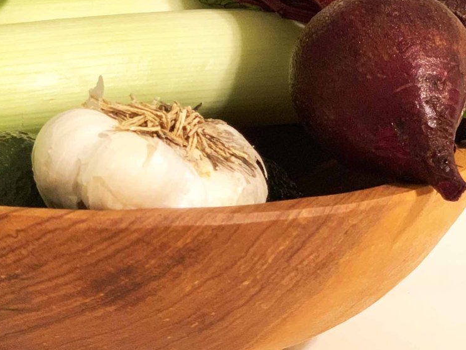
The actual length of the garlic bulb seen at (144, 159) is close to 68 mm.
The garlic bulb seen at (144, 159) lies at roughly 349 mm from the camera.
